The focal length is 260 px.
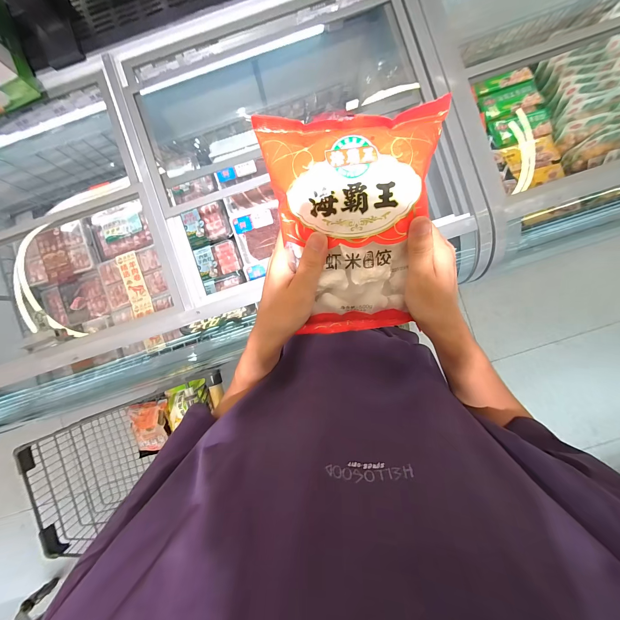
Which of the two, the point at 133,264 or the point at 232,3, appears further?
the point at 133,264

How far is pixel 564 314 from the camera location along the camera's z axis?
1404 mm

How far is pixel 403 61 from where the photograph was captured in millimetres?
638

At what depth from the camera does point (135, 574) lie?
0.566 ft

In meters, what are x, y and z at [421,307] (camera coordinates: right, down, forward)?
(0.116, -0.003, 0.269)

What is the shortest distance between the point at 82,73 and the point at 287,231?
0.809 metres

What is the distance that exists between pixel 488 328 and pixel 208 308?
141.4 cm

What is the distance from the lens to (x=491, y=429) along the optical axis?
0.281m

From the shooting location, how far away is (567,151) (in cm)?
92.4

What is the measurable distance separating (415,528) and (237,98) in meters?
1.075

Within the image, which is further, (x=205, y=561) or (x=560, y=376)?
(x=560, y=376)

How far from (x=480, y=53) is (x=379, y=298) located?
1.147 m

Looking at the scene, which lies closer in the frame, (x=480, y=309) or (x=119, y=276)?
(x=119, y=276)

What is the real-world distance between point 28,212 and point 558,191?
5.287ft

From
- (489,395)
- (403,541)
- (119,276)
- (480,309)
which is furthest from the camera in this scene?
(480,309)

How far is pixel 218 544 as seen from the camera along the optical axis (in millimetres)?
172

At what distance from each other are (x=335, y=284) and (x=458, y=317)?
0.132 m

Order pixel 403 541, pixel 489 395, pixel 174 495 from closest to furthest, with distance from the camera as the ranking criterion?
pixel 403 541, pixel 174 495, pixel 489 395

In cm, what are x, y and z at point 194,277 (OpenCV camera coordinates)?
(-28.8, -8.2, 65.2)

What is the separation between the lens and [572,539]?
0.555ft

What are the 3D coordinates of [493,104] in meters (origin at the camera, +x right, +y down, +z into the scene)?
(0.665, -0.744, 0.946)

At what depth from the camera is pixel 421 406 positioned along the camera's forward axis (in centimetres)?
27.3

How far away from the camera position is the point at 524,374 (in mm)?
1400
